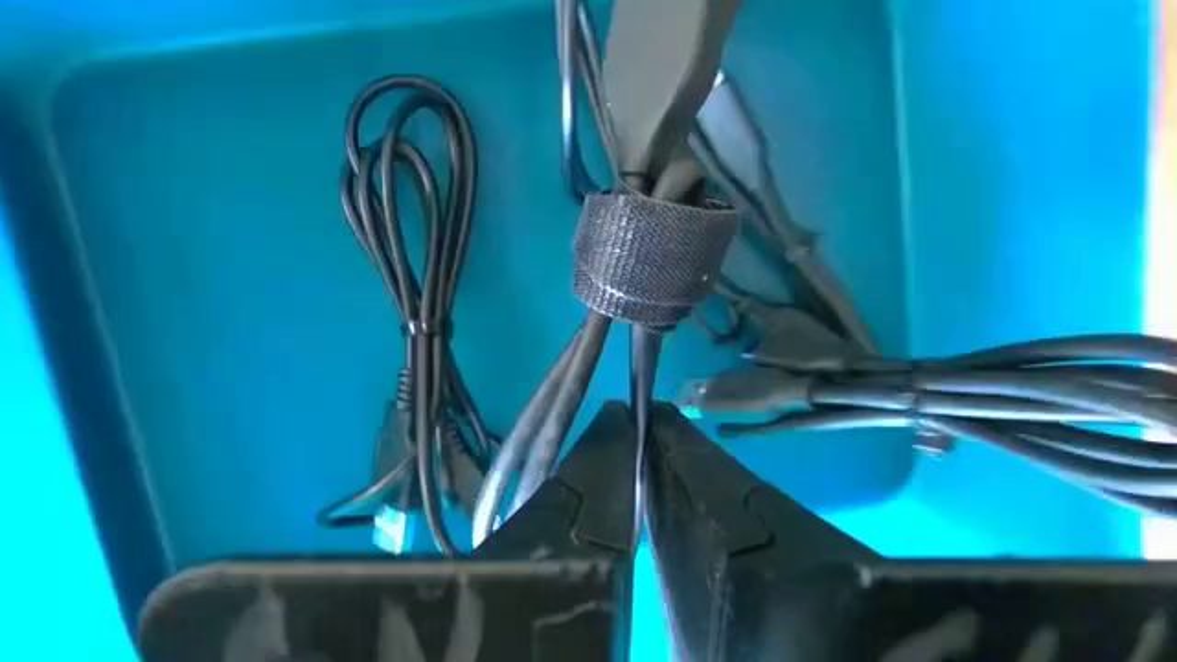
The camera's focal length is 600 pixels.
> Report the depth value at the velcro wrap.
3 in
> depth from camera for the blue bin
6 in
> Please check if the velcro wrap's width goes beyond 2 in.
no
